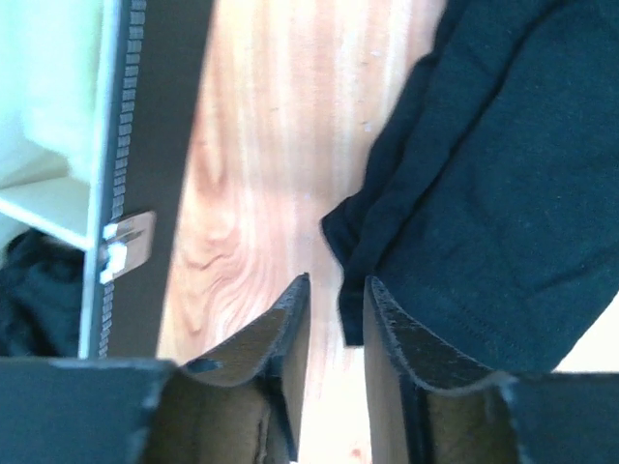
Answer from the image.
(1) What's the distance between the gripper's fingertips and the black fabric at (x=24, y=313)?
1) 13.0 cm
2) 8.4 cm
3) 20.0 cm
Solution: 1
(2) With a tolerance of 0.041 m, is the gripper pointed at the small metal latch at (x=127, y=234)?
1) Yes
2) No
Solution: 2
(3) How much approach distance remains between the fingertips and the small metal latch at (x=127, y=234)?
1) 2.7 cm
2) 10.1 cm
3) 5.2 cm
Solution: 1
